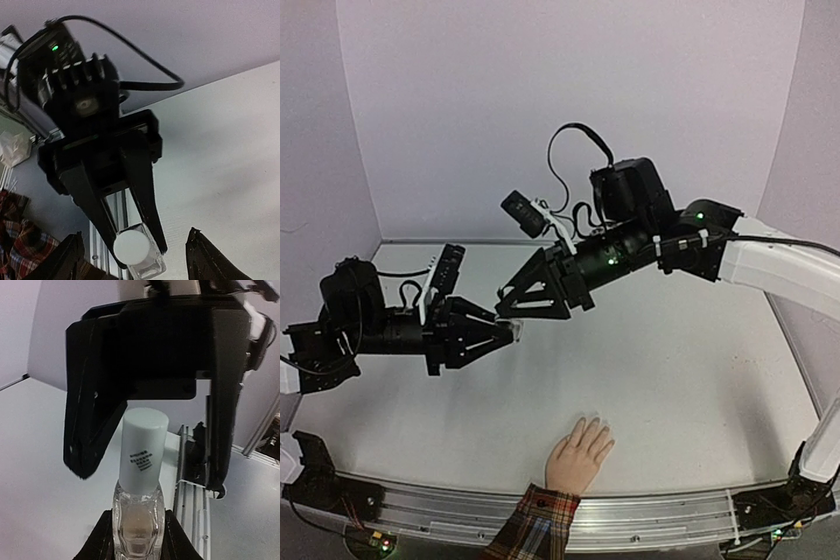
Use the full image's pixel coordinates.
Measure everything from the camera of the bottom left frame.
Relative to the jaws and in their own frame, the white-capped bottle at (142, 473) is 0.1 cm right, 3.9 cm up and 0.8 cm back.
